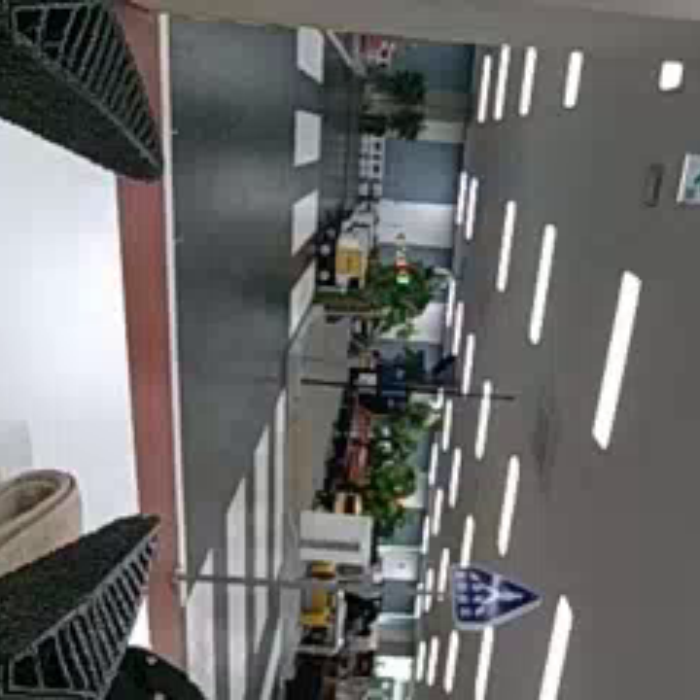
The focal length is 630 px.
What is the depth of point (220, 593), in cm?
450.3
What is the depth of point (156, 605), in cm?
322.6
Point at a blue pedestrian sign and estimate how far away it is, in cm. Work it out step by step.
Position in the image: (491, 599)
Endpoints: (453, 597), (538, 597)
Size in pixels = 538 − 453 = 85 px
Real size ≈ 49.4 cm
Depth = focal length × real size / size in pixels = 630 × 49.4 / 85 = 366.1 cm
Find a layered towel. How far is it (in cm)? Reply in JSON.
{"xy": [18, 520], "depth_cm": 40.3}
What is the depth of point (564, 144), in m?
6.382
